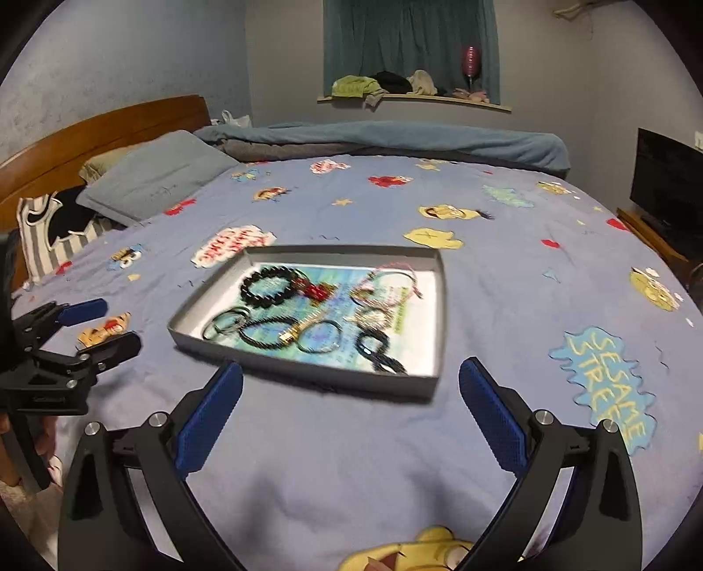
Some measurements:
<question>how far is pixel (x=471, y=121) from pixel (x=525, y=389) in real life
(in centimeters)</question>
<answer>228.4 cm</answer>
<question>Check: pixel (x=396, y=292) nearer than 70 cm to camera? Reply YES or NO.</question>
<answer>YES</answer>
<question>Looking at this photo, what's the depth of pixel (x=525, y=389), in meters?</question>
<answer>0.189 m</answer>
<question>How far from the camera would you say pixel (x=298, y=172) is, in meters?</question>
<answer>0.880 m</answer>
